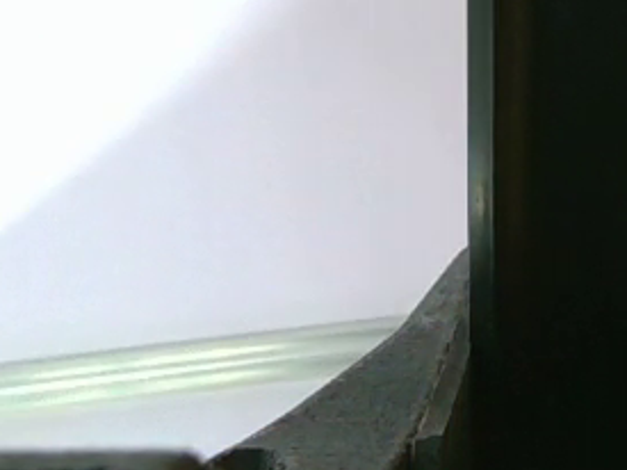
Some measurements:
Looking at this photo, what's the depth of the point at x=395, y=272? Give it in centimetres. 79.5
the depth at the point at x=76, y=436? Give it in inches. 34.4
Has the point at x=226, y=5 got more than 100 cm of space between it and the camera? No.
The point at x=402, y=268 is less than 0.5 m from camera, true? No.
